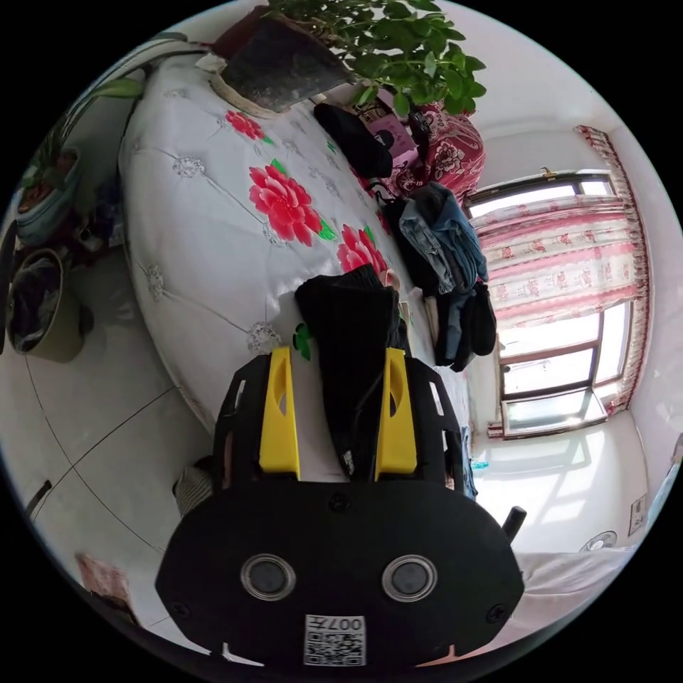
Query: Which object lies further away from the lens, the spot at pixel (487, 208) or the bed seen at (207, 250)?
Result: spot at pixel (487, 208)
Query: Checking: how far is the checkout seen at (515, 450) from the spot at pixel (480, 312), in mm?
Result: not in view
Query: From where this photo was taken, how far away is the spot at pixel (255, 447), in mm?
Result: 64
